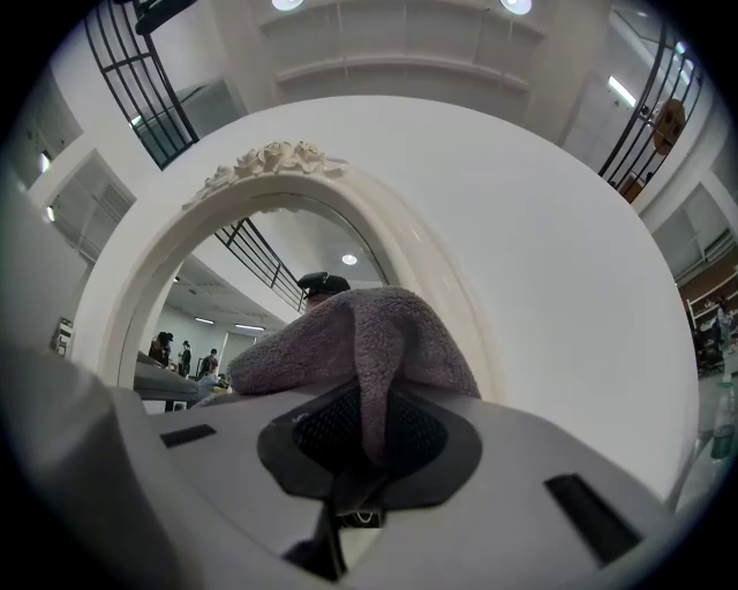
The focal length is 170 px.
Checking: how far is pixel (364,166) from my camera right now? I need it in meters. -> 0.181
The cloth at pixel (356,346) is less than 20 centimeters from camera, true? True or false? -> true
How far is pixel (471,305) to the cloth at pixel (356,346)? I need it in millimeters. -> 73
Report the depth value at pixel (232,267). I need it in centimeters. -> 254.5
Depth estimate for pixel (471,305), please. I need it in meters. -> 0.100
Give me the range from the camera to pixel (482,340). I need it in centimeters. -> 9.0
